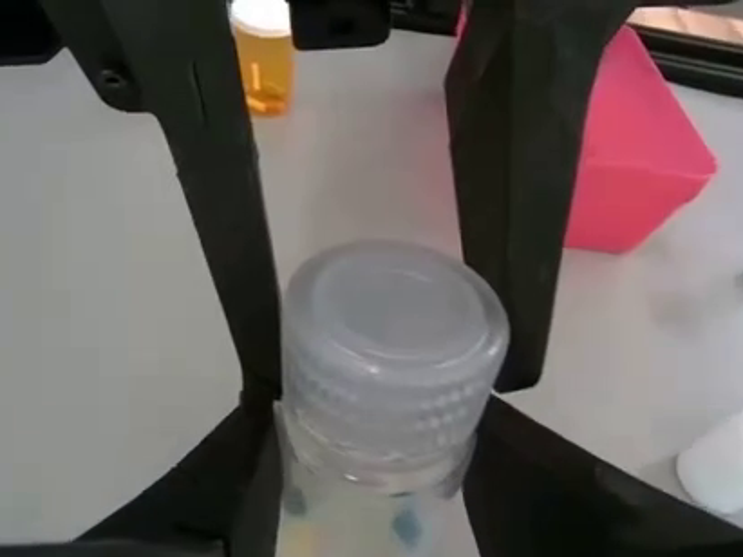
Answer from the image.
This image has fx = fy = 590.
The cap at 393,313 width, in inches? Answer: My estimate is 1.2 in.
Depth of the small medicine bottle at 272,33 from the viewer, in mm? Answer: The small medicine bottle at 272,33 sits about 363 mm away.
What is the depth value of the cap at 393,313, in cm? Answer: Close to 8.6 cm.
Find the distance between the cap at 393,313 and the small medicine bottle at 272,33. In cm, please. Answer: Estimated: 33.1 cm.
